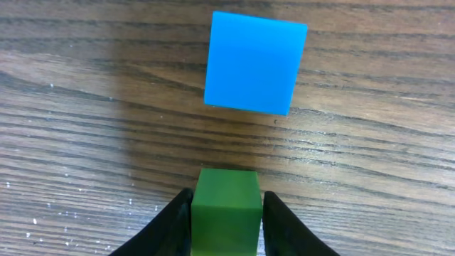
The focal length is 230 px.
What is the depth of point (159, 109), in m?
0.100
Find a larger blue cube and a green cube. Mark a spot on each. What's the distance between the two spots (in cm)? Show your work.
Larger blue cube: pixel (257, 43), depth ≈ 6.7 cm
Green cube: pixel (226, 205), depth ≈ 8.2 cm
Offset in the image plane ≈ 5.2 cm
Depth offset = 8.2 - 6.7 = 1.5 cm
Distance = √(offset in the image plane² + depth offset²) = √(5.2² + 1.5²) = 5.4 cm
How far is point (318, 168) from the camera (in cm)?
10.7
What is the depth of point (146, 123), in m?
0.102
